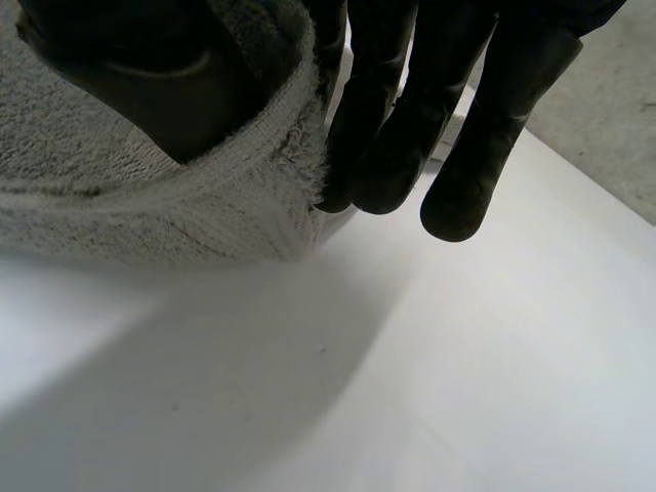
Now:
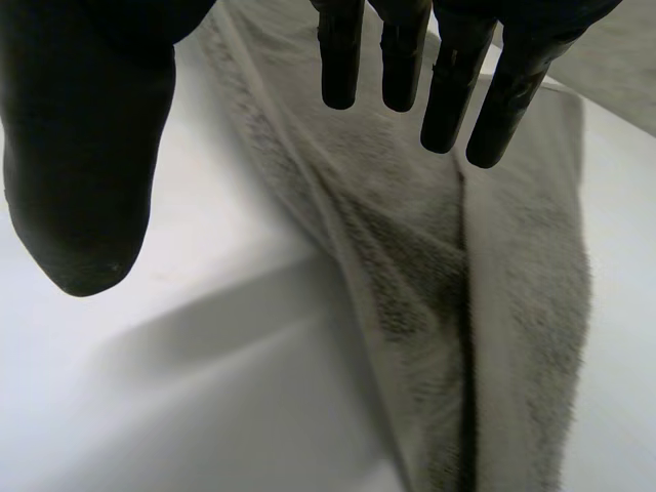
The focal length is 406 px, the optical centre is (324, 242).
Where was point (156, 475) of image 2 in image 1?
out of view
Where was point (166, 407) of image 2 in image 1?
out of view
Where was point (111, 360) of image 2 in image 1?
out of view
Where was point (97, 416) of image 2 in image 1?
out of view
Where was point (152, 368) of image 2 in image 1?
out of view
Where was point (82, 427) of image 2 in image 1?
out of view
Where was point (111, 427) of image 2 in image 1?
out of view
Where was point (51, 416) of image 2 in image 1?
out of view
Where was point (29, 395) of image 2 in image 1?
out of view
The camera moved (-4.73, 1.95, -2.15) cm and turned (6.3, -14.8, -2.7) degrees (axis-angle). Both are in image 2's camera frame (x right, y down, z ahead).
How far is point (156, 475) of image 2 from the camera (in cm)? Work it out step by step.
Same point in image 1: out of view, so can't triangulate
Depth by eye ~ 18.6 cm
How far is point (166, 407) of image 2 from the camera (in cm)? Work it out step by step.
Same point in image 1: out of view, so can't triangulate
Depth by eye ~ 20.7 cm
